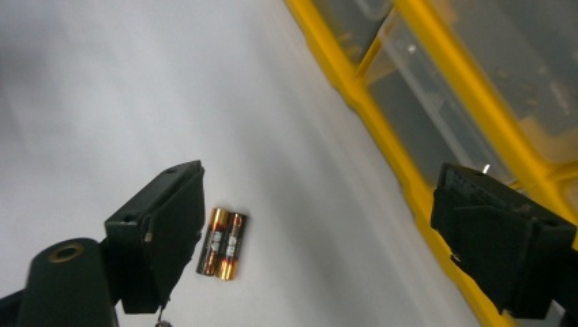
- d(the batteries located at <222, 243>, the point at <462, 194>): 0.176m.
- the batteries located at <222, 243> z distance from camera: 0.220m.
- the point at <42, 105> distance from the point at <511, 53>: 0.325m.
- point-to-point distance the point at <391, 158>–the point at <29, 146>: 0.294m.
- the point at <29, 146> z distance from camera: 0.235m.
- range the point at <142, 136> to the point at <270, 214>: 0.125m.
